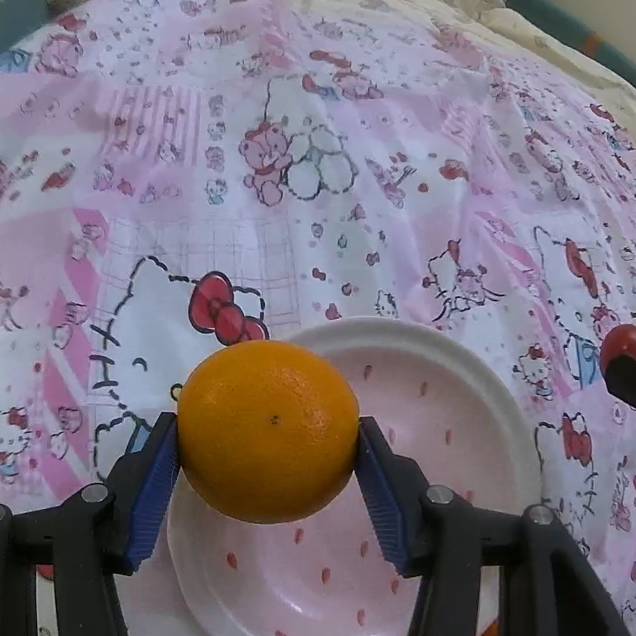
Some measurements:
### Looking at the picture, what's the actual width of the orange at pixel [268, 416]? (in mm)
55mm.

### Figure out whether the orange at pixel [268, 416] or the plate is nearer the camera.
The orange.

